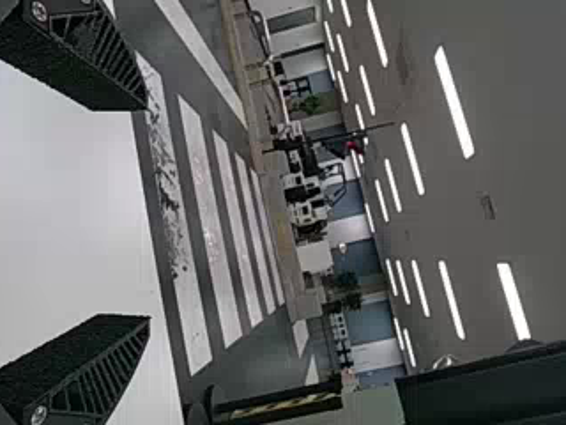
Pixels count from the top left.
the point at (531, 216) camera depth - 3.14m.
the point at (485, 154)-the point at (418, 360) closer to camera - The point at (485, 154).
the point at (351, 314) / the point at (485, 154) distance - 13.01m.
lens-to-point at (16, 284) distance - 0.38m.
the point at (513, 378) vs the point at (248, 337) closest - The point at (513, 378).
